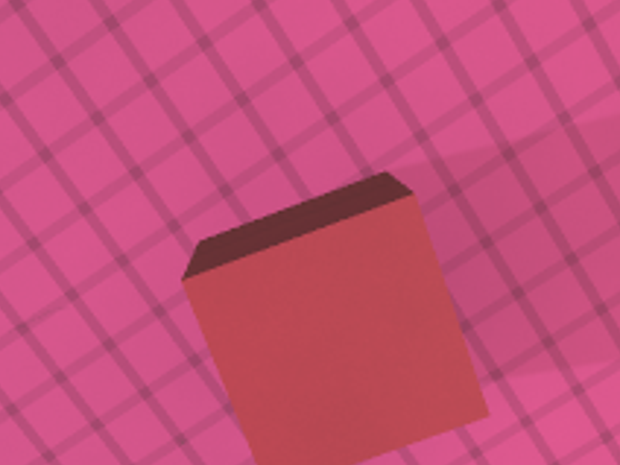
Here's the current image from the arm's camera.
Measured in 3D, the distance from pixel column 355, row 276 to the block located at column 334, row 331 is 1.0 cm.
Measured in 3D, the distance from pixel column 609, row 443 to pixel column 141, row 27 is 13.1 cm.
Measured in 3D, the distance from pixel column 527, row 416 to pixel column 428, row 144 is 6.3 cm.
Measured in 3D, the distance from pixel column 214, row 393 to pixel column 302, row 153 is 5.4 cm.
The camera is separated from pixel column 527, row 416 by 20.7 cm.
